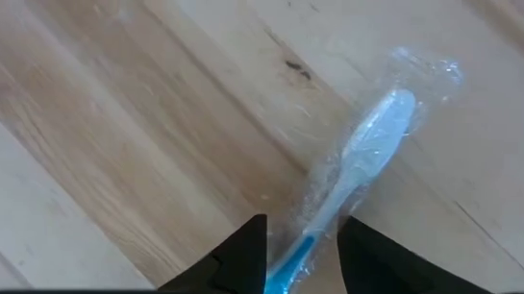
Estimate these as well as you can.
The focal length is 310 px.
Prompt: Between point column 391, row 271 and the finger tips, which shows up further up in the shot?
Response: The finger tips.

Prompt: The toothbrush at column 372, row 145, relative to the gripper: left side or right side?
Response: Right!

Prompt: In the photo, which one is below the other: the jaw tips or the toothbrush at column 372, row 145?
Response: The jaw tips.

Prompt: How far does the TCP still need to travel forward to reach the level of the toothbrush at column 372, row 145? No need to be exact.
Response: 1 cm.

